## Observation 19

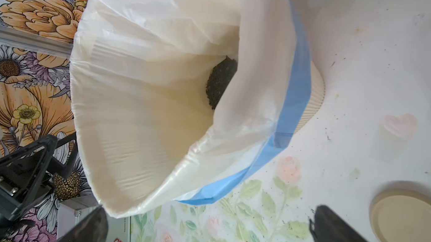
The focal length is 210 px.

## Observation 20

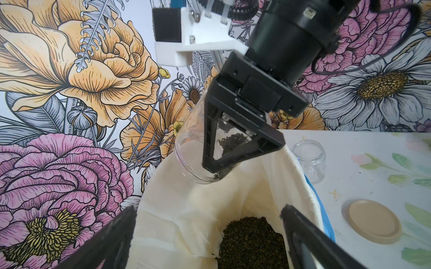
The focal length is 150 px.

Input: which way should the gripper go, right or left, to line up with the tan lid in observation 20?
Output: right
